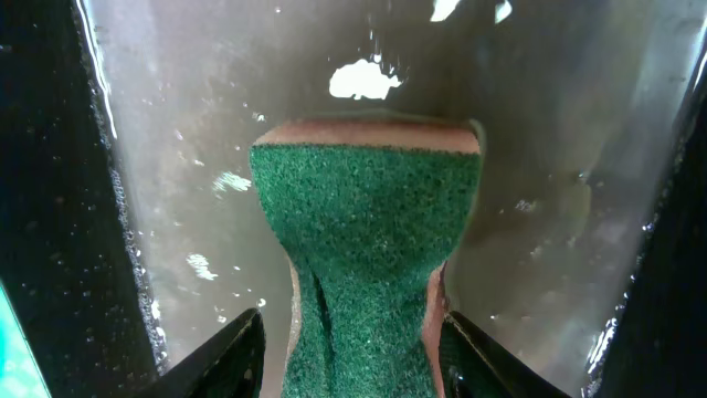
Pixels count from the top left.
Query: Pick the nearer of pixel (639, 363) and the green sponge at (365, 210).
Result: the green sponge at (365, 210)
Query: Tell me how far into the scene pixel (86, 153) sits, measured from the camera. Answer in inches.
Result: about 4.5 in
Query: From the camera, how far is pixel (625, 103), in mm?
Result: about 91 mm
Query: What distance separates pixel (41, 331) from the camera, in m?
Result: about 0.108 m
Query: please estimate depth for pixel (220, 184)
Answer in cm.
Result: about 12.1 cm
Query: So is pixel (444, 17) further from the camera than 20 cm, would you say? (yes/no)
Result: no
